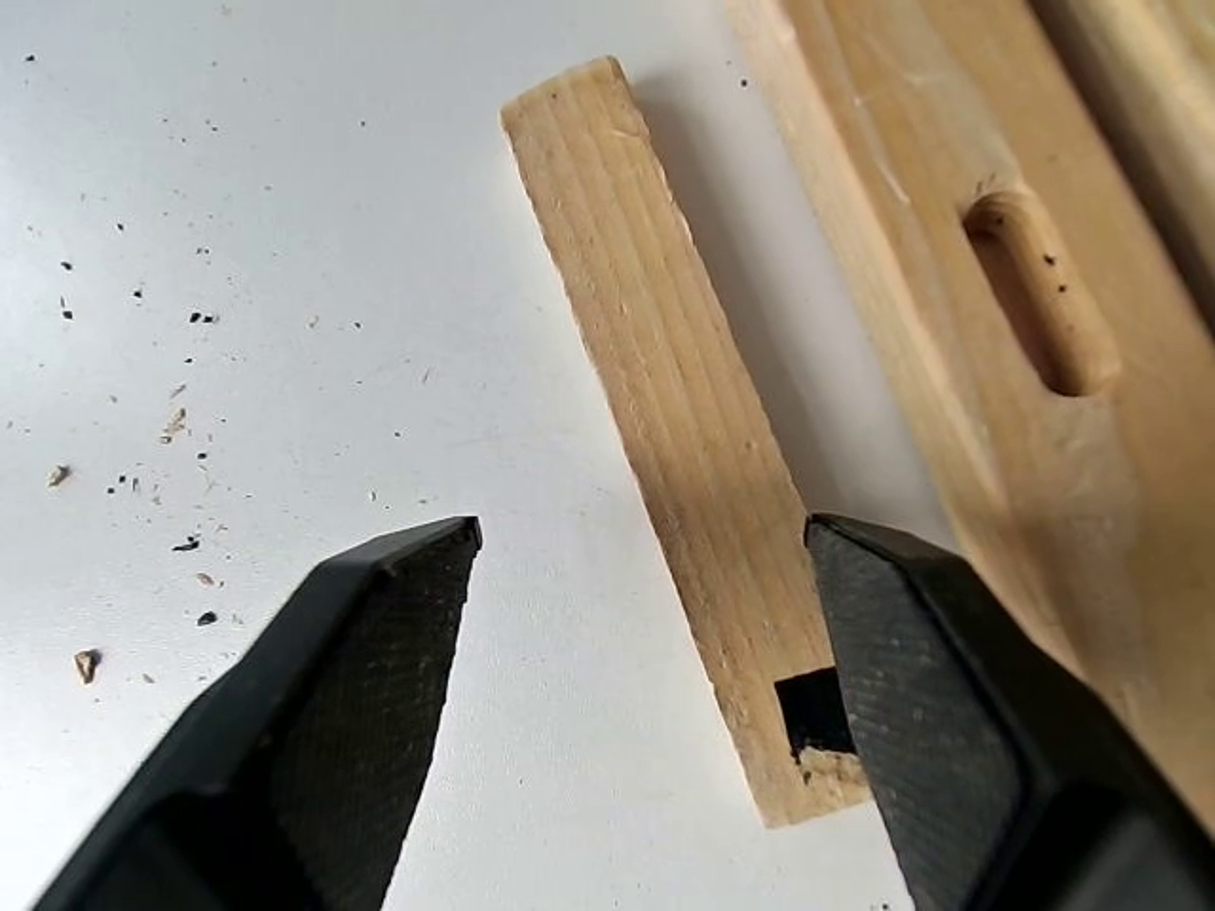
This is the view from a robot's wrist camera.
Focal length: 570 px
<question>I'm curious how long the short crossbar is. Roughly is fine.</question>
<answer>159 mm</answer>
<question>Width of the short crossbar greater than 10 mm? True or false?</question>
<answer>true</answer>
<question>In this picture, how far from the camera is the short crossbar? Roughly is fine.</question>
<answer>116 mm</answer>
